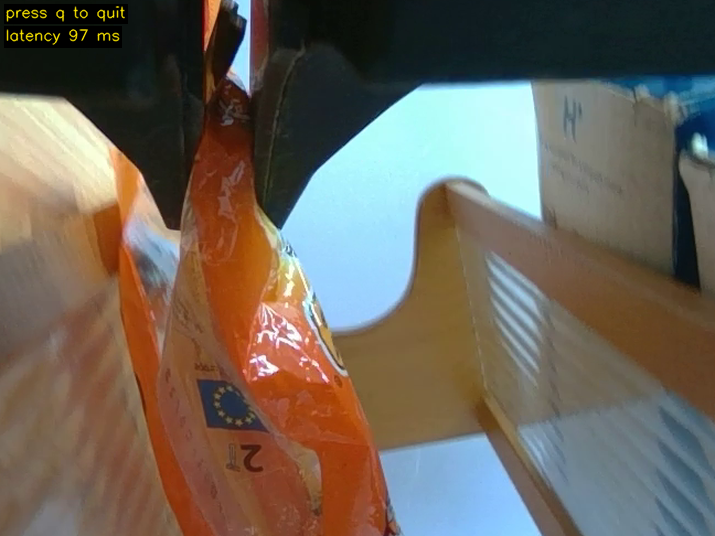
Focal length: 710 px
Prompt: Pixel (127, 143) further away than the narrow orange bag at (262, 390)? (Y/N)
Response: N.

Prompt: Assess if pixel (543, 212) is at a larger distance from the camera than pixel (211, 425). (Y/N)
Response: Y.

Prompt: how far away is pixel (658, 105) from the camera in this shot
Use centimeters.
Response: I'd say 17.2 cm.

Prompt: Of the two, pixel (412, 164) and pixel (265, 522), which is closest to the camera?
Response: Pixel (265, 522), I think.

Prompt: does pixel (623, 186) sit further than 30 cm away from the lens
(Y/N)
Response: N.

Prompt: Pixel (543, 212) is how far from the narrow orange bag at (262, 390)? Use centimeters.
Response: That's roughly 17.6 cm.

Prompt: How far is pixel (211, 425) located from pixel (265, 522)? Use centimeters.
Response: Roughly 2.0 cm.

